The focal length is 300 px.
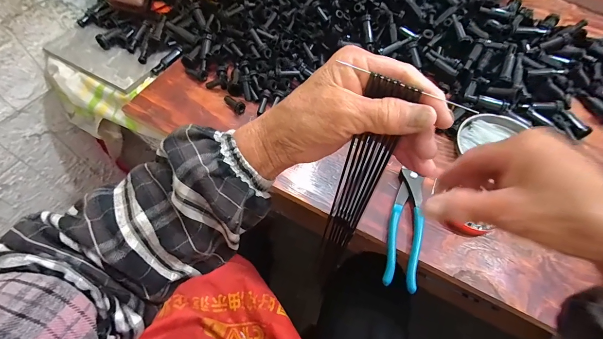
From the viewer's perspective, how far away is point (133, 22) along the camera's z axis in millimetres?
552

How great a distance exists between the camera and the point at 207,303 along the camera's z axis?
19.60 inches

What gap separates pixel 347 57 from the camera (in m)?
0.20

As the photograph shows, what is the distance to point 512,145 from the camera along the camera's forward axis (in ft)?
0.67

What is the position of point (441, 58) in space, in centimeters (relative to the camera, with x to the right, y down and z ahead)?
(24.6, -19.5, 52.3)

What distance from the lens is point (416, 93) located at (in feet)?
0.65

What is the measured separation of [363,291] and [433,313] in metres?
0.85

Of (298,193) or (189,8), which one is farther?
(189,8)

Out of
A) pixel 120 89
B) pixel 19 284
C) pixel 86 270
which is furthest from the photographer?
pixel 120 89

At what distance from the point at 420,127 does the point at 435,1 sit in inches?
20.39

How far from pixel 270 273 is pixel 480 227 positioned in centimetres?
43.8

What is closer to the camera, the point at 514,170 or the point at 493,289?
the point at 514,170

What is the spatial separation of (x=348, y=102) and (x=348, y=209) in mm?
202

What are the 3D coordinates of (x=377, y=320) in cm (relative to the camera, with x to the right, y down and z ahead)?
(11.9, 23.9, 47.0)

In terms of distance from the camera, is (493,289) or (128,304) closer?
(128,304)

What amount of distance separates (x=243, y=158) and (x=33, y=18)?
537mm

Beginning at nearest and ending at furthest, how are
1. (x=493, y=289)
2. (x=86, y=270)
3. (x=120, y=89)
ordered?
(x=86, y=270) → (x=493, y=289) → (x=120, y=89)

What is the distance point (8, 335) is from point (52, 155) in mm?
619

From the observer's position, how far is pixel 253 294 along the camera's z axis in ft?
1.56

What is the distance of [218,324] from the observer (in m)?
0.47

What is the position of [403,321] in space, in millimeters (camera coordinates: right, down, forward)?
(157, 233, 456)

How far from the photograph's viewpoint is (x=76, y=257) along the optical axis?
21.3 centimetres

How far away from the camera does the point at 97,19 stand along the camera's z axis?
0.55 m
